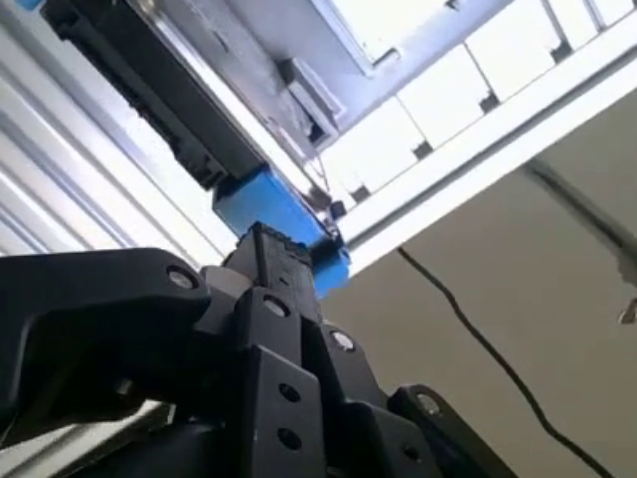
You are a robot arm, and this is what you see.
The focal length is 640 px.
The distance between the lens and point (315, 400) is 10 cm.
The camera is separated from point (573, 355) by 137 cm.
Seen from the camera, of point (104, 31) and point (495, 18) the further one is point (495, 18).
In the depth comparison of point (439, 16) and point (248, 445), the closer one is point (248, 445).
